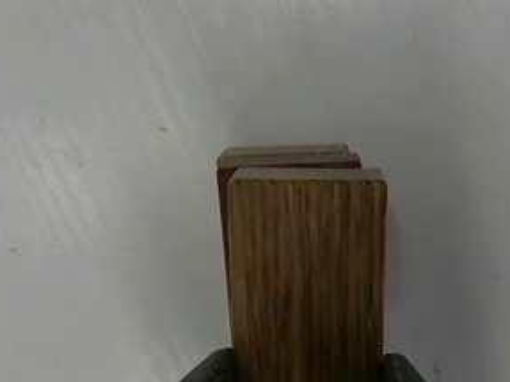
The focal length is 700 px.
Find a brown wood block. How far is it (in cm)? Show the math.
Pixel: (304, 311)
Edge pixels: (228, 302), (382, 302)
Apparent size = 382 - 228 = 154 px
True size: about 3.0 cm
Depth = focal length * true size / apparent size = 700 * 3.0 / 154 = 13.6 cm
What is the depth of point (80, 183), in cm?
17.1
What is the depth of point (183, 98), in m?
0.164
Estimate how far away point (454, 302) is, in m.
0.181
